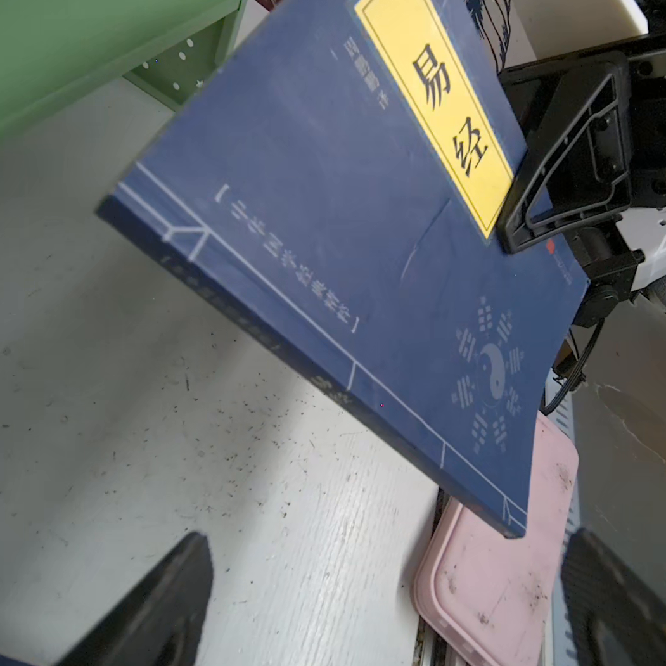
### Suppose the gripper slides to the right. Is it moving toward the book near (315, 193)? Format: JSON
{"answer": false}

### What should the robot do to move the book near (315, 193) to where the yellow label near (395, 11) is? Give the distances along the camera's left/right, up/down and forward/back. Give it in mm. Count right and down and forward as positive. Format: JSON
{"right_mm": 22, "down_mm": -58, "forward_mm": 21}

